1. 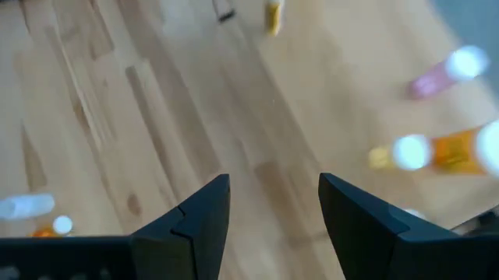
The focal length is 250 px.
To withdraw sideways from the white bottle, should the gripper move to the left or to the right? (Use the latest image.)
right

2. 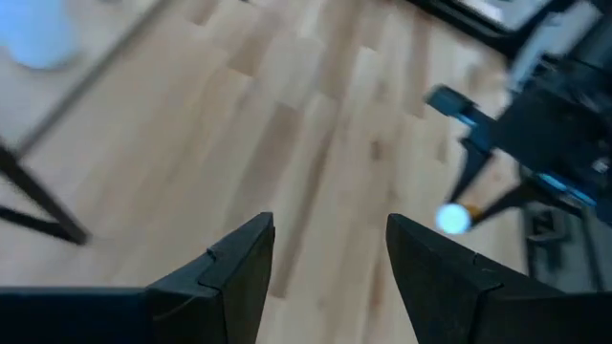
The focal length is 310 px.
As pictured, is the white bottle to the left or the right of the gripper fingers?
left

